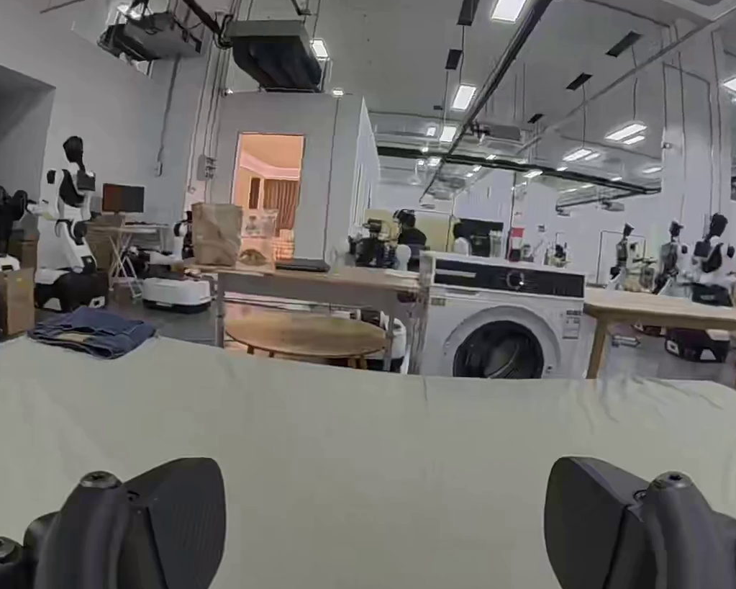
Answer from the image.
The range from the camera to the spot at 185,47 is 488.5 cm.
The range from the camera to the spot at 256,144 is 649.1 cm.
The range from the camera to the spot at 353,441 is 62.7 cm.
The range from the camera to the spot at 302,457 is 56.0 cm.
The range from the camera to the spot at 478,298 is 138.9 cm.
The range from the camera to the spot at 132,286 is 393.3 cm.
